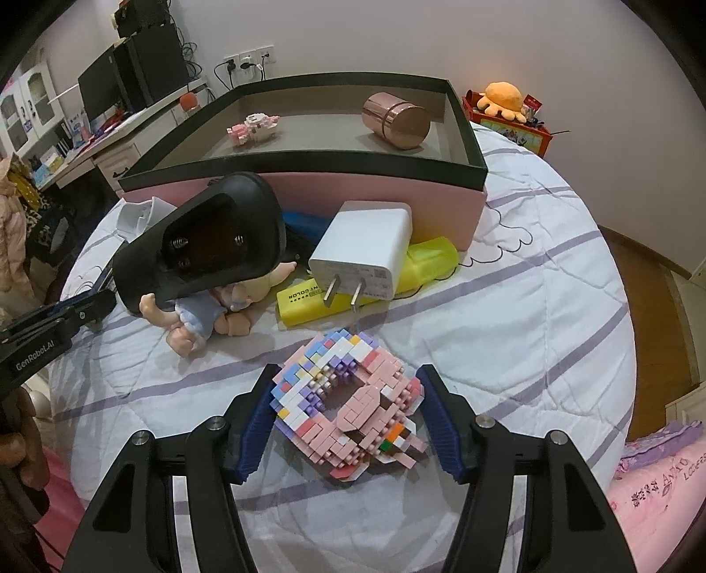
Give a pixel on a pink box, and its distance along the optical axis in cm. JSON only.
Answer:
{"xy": [441, 207], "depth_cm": 13.5}

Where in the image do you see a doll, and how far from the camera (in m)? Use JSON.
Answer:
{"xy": [198, 318], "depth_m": 0.124}

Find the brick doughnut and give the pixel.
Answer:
(343, 406)

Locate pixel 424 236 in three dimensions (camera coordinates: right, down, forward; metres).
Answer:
(0.045, -0.039, 0.153)

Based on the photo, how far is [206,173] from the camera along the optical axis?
0.143 meters

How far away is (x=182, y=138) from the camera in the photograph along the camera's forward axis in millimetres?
214

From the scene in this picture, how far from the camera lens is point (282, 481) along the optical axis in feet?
0.319

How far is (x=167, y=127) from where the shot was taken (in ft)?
2.397

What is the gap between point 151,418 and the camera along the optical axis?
11.1 cm

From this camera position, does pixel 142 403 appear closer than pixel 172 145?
Yes

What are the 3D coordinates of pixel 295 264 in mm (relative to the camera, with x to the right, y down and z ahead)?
(-30, -22, 152)

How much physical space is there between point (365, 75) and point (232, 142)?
0.575 feet

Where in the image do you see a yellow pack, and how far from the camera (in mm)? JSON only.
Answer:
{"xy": [424, 265], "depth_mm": 140}

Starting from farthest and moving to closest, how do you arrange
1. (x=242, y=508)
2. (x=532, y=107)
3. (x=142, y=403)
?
(x=532, y=107)
(x=142, y=403)
(x=242, y=508)

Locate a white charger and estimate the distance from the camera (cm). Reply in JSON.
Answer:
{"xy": [366, 251], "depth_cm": 11.7}

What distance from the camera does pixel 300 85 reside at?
0.858ft

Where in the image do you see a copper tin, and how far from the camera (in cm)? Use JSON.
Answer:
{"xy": [397, 119], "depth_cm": 18.9}

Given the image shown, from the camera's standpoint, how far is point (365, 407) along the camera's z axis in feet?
0.284

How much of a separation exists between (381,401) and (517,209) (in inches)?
7.16

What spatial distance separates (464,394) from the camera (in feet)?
0.367

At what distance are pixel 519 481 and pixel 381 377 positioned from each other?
87 mm

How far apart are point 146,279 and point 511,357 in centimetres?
19.7

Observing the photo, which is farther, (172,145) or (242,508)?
(172,145)
